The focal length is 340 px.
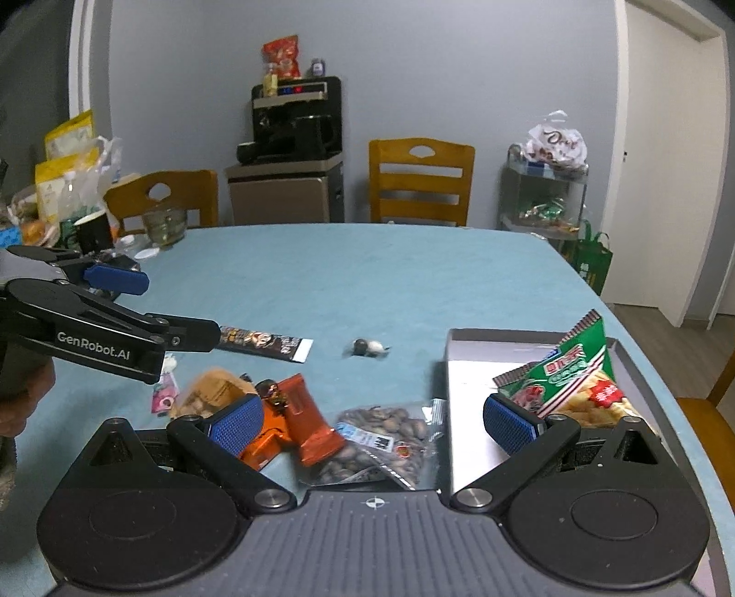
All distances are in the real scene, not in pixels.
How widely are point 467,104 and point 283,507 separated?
1.561m

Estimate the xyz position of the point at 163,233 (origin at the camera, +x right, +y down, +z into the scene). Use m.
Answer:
(-0.459, -0.178, 0.624)

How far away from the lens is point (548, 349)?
315 millimetres

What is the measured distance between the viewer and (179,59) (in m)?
1.186

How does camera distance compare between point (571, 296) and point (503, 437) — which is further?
point (571, 296)

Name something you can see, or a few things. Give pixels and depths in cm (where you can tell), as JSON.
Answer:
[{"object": "orange packet", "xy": [308, 416], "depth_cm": 24.3}, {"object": "small wrapped candy", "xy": [368, 347], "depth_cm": 34.1}, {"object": "tan packet", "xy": [212, 395], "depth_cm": 24.7}, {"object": "green snack bag", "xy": [580, 377], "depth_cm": 18.8}, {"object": "grey tray", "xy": [478, 335], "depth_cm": 31.6}, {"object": "glass bowl", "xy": [164, 225]}]

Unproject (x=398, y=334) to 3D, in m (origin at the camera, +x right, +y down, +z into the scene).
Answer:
(0.025, 0.021, 0.374)

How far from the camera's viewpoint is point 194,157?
145.8cm

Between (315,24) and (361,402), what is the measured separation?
160.5 centimetres

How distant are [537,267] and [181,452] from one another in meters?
0.576

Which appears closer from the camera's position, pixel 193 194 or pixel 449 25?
pixel 193 194

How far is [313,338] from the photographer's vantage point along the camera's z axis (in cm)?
36.8

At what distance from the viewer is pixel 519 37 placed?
1.016 metres

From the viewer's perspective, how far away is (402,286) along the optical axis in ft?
1.544

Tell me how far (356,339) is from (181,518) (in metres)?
0.302

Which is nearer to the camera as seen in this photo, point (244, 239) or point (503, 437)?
point (503, 437)

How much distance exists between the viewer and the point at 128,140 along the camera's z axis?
1.411 metres

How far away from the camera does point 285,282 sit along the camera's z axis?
1.587 ft
